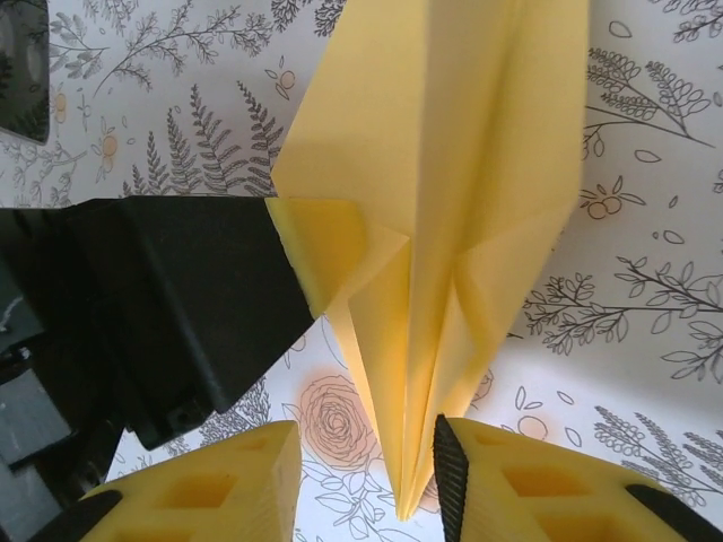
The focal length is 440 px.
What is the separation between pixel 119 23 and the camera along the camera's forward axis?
0.766 ft

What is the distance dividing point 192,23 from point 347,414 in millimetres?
192

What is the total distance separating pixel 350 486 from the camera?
17.5cm

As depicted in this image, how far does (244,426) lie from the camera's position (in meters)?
0.20

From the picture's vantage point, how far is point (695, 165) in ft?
0.38

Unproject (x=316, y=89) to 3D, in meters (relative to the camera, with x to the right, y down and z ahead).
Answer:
(-0.014, -0.054, 0.131)

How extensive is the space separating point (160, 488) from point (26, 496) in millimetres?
36

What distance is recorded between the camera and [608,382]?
0.13m

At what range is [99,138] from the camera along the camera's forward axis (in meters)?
0.25

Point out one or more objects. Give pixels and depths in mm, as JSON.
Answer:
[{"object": "paper plane", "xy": [451, 147], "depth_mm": 125}]

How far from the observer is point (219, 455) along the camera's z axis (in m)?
0.07

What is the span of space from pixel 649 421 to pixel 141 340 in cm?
13.9

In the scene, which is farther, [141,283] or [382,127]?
[382,127]

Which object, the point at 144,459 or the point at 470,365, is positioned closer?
the point at 470,365

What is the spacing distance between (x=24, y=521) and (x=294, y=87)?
0.525 feet

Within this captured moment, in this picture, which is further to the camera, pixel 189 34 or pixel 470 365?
pixel 189 34

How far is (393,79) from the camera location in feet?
0.41

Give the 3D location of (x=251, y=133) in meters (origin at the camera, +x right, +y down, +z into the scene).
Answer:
(-0.050, -0.060, 0.192)
